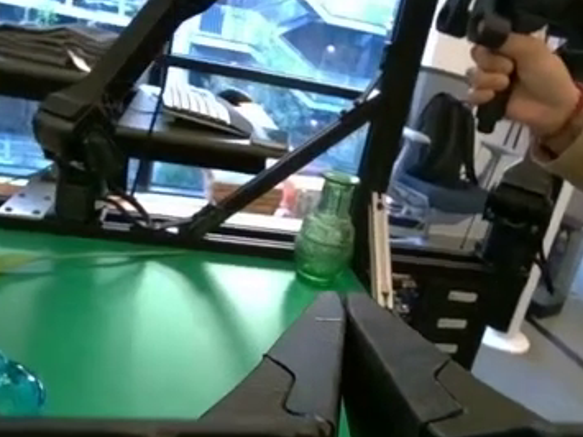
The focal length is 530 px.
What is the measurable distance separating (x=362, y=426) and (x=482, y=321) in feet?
2.498

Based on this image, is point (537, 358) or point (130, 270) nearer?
point (130, 270)

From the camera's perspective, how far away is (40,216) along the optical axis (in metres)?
0.633

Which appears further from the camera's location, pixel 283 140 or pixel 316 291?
pixel 283 140

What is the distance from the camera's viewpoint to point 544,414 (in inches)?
76.65

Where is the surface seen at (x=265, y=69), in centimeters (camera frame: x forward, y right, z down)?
(340.2, -16.9, -94.6)

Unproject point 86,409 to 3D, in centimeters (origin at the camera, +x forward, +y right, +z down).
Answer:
(37.7, -14.7, 13.7)

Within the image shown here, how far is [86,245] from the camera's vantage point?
2.054 ft

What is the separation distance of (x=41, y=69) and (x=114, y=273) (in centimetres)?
53.5

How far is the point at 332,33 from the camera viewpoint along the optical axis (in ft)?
11.020

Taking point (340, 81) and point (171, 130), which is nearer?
point (171, 130)

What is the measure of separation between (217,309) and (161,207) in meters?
0.238

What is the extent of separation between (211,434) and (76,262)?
600mm

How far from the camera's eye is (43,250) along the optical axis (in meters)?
0.594

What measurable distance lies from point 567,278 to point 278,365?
321.2 cm

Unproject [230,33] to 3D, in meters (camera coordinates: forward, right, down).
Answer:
(3.326, -0.380, -1.151)

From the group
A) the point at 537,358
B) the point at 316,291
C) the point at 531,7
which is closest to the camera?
the point at 531,7

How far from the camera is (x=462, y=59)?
307.9 centimetres

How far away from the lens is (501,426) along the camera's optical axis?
0.056m

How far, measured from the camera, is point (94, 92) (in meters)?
0.617

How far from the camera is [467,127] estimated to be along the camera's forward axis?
2.763 m

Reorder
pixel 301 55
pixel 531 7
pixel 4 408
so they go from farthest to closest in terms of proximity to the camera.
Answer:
pixel 301 55 > pixel 531 7 > pixel 4 408

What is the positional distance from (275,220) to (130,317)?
1.049ft
